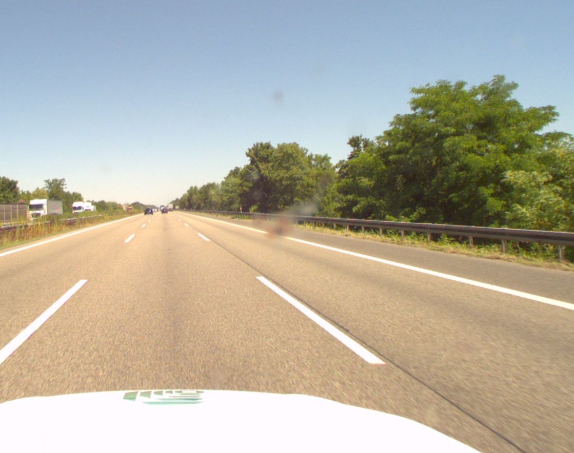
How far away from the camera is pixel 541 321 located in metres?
7.41

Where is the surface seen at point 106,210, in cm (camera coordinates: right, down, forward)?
(-2691, -215, 7008)

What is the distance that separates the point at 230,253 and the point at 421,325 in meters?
9.63

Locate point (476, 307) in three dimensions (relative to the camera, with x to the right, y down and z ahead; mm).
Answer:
(2535, 1120, 8131)

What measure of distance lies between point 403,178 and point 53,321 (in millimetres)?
30624

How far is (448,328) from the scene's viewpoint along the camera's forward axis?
6.77m

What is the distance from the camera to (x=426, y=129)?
95.8 ft

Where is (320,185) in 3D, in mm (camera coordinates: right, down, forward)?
(2379, -3665, 46297)

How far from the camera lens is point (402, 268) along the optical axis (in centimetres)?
1291

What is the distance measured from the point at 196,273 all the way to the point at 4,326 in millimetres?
5693

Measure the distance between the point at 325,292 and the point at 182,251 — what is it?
8.66 m

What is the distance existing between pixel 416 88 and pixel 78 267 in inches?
956

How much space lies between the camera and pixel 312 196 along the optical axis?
4647cm

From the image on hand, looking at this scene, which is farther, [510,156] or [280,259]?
[510,156]

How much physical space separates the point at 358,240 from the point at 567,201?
7225 millimetres

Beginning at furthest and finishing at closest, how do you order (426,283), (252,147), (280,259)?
1. (252,147)
2. (280,259)
3. (426,283)

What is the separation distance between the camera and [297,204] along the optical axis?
4799 cm

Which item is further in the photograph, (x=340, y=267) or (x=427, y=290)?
(x=340, y=267)

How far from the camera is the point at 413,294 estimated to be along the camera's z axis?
30.0ft

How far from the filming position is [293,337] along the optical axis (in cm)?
601

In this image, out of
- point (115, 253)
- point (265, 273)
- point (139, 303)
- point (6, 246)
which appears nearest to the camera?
point (139, 303)

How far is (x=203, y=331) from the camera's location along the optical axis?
6.08m

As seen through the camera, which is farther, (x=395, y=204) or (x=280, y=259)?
(x=395, y=204)
